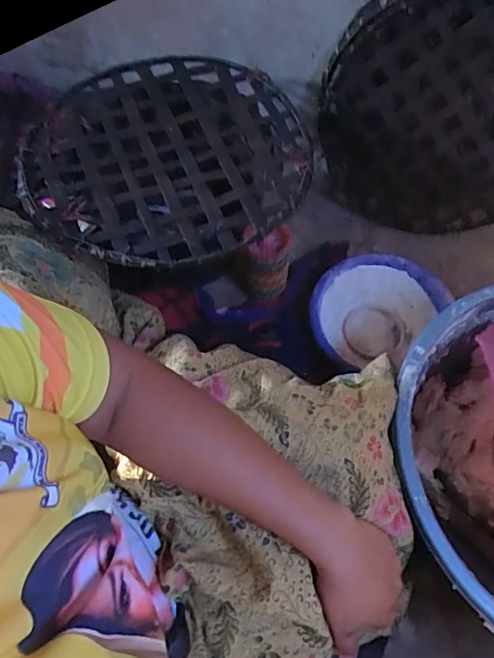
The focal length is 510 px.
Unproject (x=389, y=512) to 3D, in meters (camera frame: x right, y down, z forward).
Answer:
(0.123, 0.159, 0.443)

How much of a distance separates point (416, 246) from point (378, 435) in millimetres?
510

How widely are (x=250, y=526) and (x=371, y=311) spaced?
473 mm

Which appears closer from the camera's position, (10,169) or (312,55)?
(312,55)

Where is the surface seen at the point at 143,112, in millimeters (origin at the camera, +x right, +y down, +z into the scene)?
(-138, -289, 682)

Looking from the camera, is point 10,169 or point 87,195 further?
point 10,169

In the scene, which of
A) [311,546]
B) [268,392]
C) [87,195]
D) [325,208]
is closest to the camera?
[311,546]

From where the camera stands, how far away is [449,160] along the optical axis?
82.6cm

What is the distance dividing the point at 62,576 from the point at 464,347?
583 millimetres

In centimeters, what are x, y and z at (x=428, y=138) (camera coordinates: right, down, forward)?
(28.5, -29.9, 80.4)

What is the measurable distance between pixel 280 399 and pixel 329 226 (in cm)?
48.8

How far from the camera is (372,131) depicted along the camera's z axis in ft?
2.657

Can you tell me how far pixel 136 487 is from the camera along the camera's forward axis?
45.0 cm

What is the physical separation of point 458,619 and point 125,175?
662mm

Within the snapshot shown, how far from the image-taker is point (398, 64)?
0.710 meters

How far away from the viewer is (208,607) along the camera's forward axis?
412 mm

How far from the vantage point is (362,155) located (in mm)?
844

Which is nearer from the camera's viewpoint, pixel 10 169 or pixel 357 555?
pixel 357 555

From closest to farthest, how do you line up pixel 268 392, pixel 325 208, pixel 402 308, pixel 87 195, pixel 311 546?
1. pixel 311 546
2. pixel 268 392
3. pixel 87 195
4. pixel 402 308
5. pixel 325 208

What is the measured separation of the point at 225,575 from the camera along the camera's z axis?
1.274 feet

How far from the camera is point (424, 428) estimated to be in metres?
0.679

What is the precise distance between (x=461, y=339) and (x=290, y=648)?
440 millimetres

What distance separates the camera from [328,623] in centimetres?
39.6
